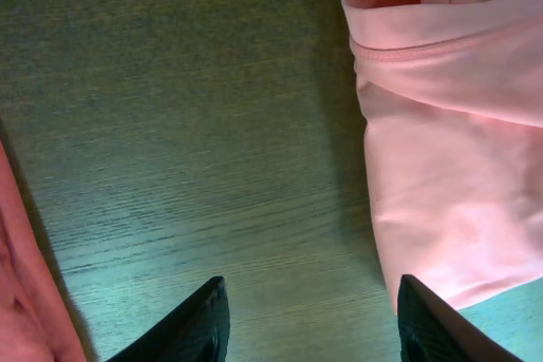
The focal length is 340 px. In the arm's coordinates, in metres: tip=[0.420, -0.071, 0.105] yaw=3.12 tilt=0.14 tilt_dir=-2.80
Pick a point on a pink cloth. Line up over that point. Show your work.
Pink cloth: at (503, 67)
Spot straight below the gripper: (290, 153)
Error right in the picture ~ 0.106 m
Error up in the picture ~ 0.051 m
Picture right, in the arm's axes = (cos(yaw), sin(yaw)) = (cos(3.12), sin(3.12)) = (-1.000, 0.022)
Picture up, in the arm's axes = (-sin(yaw), cos(yaw)) = (-0.022, -1.000)
Move = error right * picture right + error up * picture up = 0.106 * (-1.000, 0.022) + 0.051 * (-0.022, -1.000) = (-0.107, -0.049) m
New position = tip + move = (0.420, -0.071) + (-0.107, -0.049) = (0.313, -0.120) m
Length of the move = sqrt((-0.107)**2 + (-0.049)**2) = 0.118 m
Lined up before moving (within 0.02 m)? 0.118 >= 0.02, so no
